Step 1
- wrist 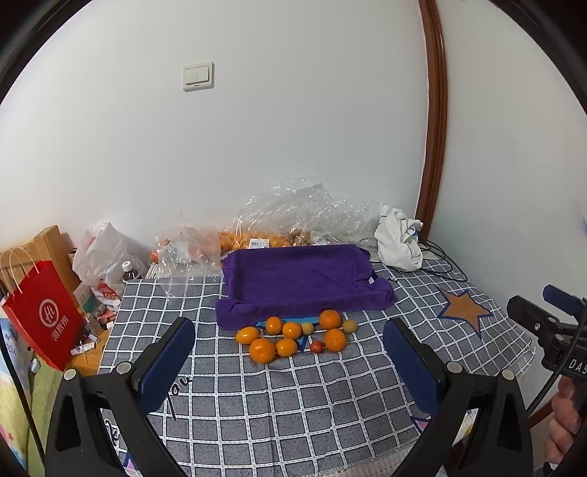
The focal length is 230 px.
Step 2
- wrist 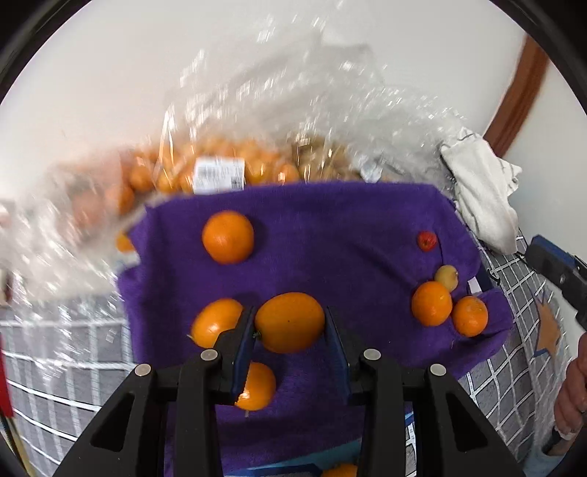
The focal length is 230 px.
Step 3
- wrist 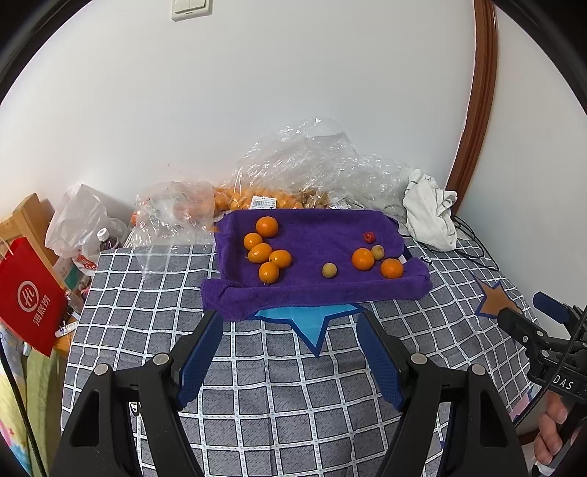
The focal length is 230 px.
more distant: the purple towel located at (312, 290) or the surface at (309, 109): The surface at (309, 109).
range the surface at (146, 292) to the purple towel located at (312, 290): 0.270 meters.
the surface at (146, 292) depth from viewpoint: 0.315 meters.
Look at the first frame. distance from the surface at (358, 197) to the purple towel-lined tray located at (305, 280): 0.371 meters.
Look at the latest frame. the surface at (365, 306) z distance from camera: 0.327 meters.
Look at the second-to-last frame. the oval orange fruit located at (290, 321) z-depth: 0.108 meters.
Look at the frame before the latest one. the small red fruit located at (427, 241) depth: 0.210 meters.
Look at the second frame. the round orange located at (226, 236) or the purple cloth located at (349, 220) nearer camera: The round orange.
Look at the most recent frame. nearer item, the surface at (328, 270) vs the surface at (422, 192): The surface at (328, 270).
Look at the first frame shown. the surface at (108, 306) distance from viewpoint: 0.582 meters.
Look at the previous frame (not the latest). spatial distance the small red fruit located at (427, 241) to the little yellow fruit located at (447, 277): 0.047 meters.
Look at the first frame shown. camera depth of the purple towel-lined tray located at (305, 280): 0.528 meters.
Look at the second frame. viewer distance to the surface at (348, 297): 0.182 meters.
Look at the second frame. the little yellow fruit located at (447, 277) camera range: 0.180 meters.
